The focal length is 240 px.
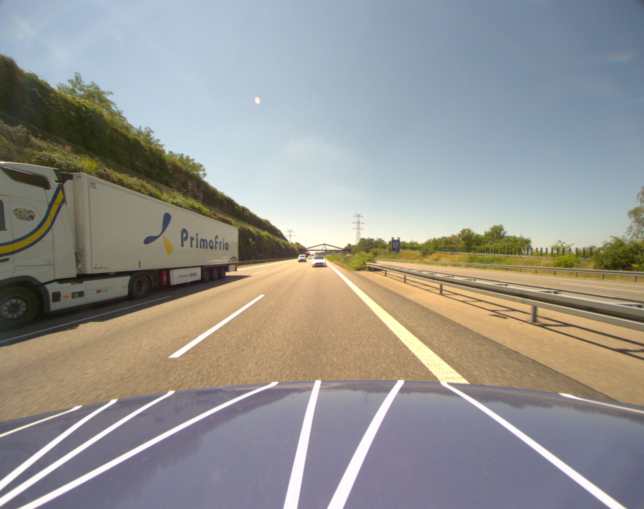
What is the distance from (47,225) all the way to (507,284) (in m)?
20.1

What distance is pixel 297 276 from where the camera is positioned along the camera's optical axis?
1918 centimetres

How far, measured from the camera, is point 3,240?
5.20 meters

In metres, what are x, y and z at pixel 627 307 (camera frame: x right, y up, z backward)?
(10.18, -1.78, -8.28)

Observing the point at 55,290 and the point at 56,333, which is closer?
the point at 56,333

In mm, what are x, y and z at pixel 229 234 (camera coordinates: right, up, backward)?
(-6998, 1466, -18350)

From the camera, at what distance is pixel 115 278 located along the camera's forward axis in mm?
8928

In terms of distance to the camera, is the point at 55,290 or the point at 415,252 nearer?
the point at 55,290

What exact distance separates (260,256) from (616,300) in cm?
6277

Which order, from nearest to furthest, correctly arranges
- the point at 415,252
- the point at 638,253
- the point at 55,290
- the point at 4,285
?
the point at 4,285 < the point at 55,290 < the point at 638,253 < the point at 415,252

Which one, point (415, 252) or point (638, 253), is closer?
point (638, 253)

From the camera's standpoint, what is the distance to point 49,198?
6.18 m

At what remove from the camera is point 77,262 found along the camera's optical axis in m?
6.78

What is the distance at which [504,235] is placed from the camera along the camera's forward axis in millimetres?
52512

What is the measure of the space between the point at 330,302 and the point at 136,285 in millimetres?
7209

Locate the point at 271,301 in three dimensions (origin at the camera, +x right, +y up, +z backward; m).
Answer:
(-1.85, -1.73, -8.89)

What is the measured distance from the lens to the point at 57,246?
6299 mm

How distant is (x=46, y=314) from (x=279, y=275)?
1436 centimetres

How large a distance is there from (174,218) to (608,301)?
1812 centimetres

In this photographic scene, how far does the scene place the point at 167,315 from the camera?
703cm

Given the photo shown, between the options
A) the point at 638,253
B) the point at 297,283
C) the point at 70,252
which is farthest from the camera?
the point at 638,253

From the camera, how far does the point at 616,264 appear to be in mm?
22553

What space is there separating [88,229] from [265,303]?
18.7 feet
